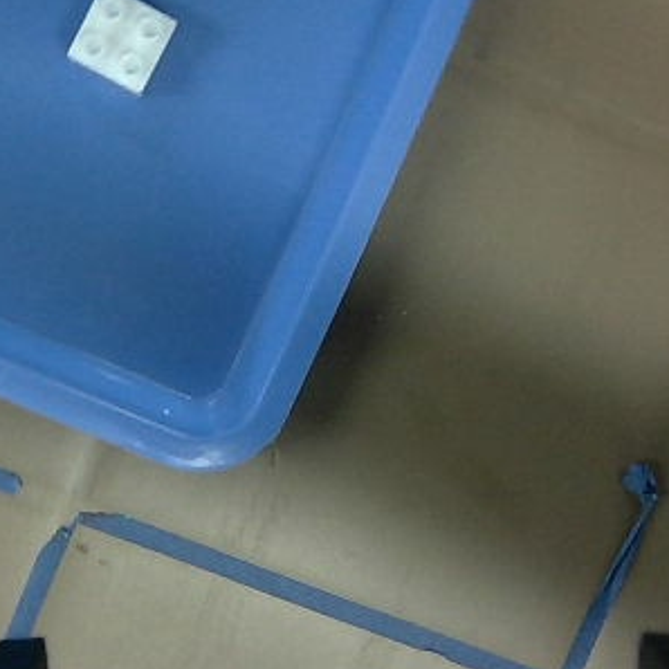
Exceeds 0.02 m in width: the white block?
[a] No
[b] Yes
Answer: [b]
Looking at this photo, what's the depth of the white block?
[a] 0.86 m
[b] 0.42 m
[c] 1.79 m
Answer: [b]
